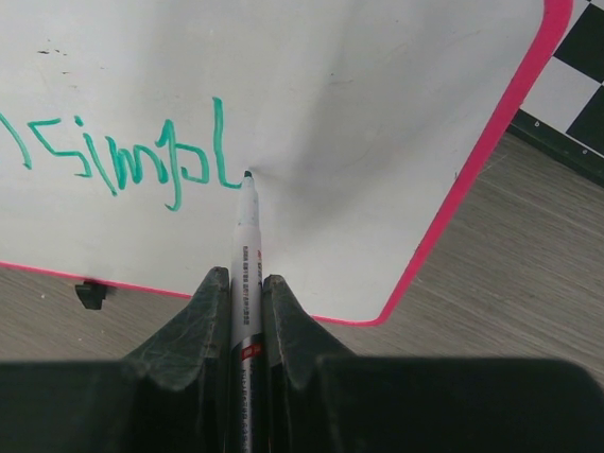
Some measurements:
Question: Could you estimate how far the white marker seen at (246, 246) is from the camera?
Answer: Depth: 14.2 cm.

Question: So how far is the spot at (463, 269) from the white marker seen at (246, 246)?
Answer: Estimated: 25.9 cm.

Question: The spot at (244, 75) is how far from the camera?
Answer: Approximately 14.8 cm.

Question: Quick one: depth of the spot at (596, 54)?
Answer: Around 31.2 cm.

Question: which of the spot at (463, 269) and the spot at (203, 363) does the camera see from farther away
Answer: The spot at (463, 269).

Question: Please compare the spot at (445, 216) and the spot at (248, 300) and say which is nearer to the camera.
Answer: The spot at (248, 300) is nearer the lens.

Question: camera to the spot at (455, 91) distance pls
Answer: Roughly 14.2 cm from the viewpoint.

